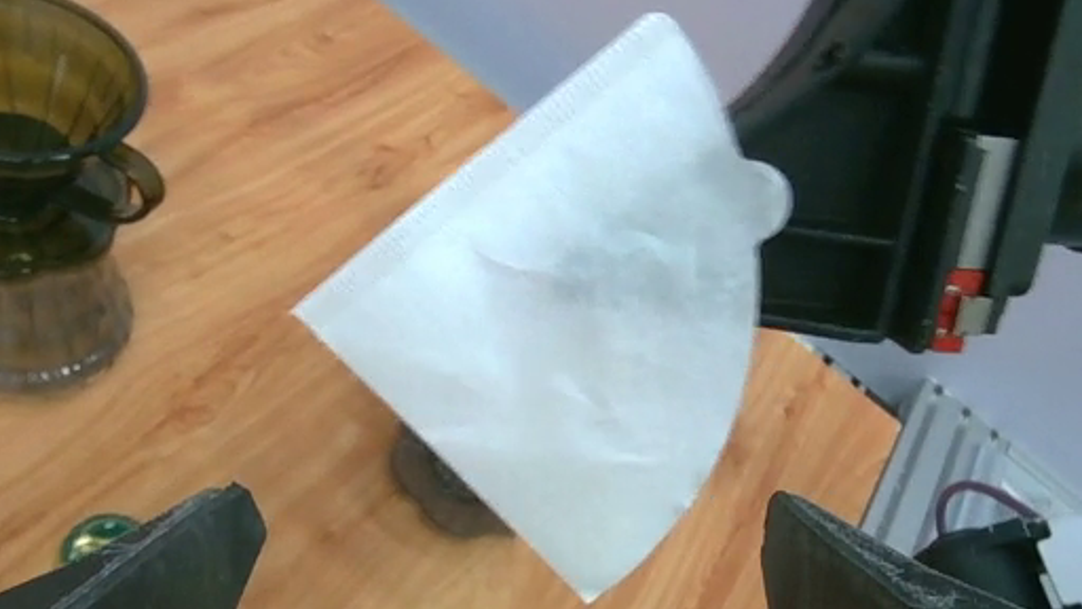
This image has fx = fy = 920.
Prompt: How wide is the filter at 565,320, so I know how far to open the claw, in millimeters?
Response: About 110 millimeters.

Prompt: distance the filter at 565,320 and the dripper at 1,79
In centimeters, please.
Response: roughly 31.5 centimeters

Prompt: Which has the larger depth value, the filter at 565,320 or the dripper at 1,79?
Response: The dripper, I'd say.

